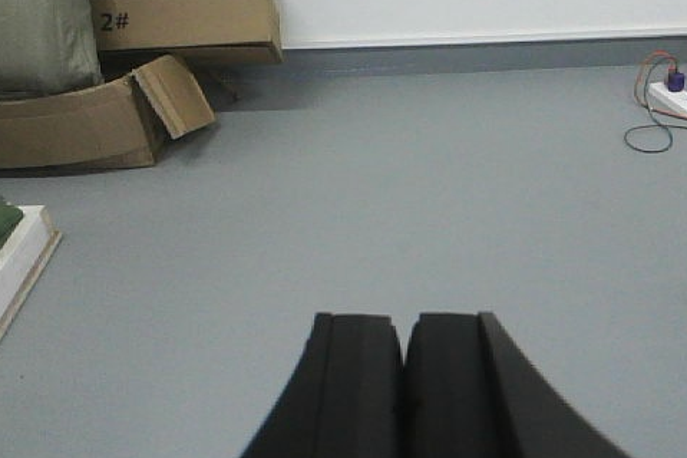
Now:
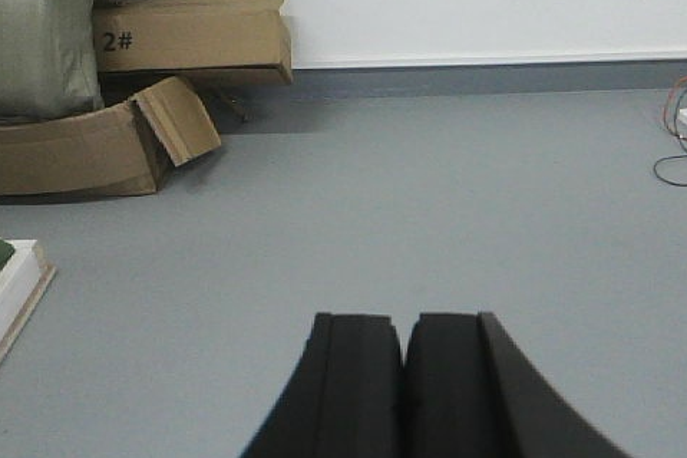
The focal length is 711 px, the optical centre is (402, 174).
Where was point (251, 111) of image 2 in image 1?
[243, 89]
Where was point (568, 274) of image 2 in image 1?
[544, 232]
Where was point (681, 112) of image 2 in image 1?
[651, 86]
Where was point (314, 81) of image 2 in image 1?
[303, 60]
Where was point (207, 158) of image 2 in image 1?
[202, 133]
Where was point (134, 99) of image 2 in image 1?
[132, 75]
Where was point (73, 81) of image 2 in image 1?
[75, 57]
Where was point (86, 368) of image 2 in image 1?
[96, 320]
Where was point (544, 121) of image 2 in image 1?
[522, 96]
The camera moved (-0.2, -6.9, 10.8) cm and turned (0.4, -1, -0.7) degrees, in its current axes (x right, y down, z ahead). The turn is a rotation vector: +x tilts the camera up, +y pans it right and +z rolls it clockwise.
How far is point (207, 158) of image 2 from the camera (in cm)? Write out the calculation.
In image 1: (202, 133)
Lens distortion: small
Corrected for the turn = (202, 133) rotated by (-0.4, 1, 0.7) degrees = (216, 136)
Parallax in y = 136 - 158 = -22 px
Pixels from centre = 136 - 174 = -38 px
Depth = (focal length · move down - pixels from centre · move ahead) / parallax = (711 · (-6.9) - (-38) · 10.8) / (-22) = (-4905.9 - (-410.4)) / (-22) = -4495.5 / (-22) = 204.3 cm
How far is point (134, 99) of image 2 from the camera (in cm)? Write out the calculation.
In image 1: (132, 75)
Lens distortion: small
Corrected for the turn = (132, 75) rotated by (-0.4, 1, 0.7) degrees = (148, 77)
Parallax in y = 77 - 99 = -22 px
Pixels from centre = 77 - 174 = -97 px
Depth = (focal length · move down - pixels from centre · move ahead) / parallax = (711 · (-6.9) - (-97) · 10.8) / (-22) = (-4905.9 - (-1047.6)) / (-22) = -3858.3 / (-22) = 175.4 cm
